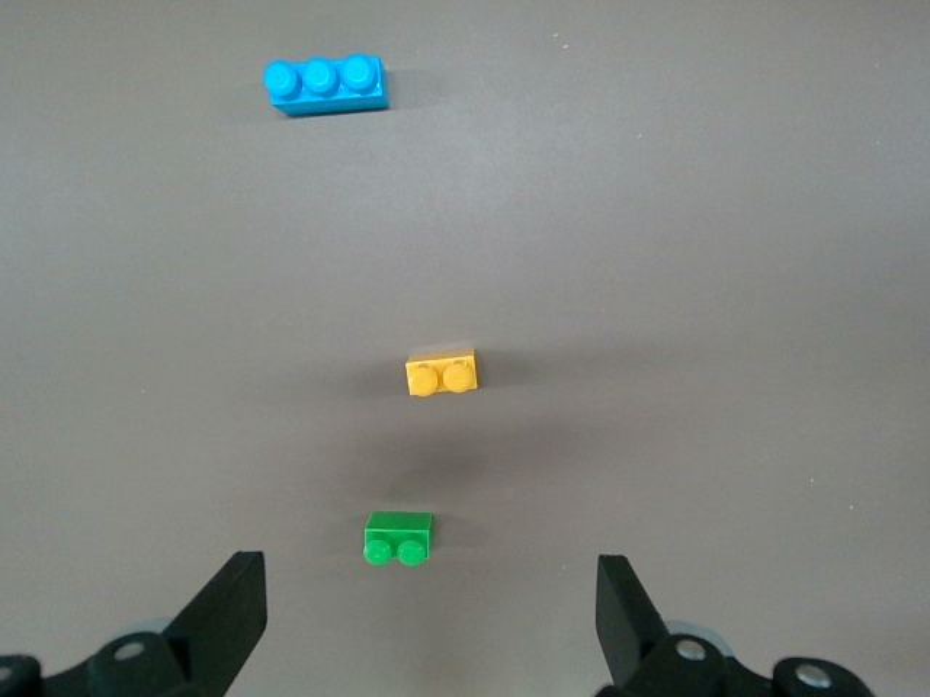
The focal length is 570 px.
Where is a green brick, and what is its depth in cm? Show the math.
Position in the image: (397, 539)
Edge pixels: (364, 538), (432, 538)
Size in the image = 432 − 364 = 68 px
Real size ≈ 6.6 cm
Depth = focal length × real size ÷ size in the image = 570 × 6.6 ÷ 68 = 55.3 cm
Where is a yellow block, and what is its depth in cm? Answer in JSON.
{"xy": [443, 375], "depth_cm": 51.6}
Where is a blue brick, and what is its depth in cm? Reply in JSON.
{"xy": [326, 86], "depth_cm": 45.2}
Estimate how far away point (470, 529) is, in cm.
58.3
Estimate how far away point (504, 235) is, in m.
0.52
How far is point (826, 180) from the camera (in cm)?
51.2
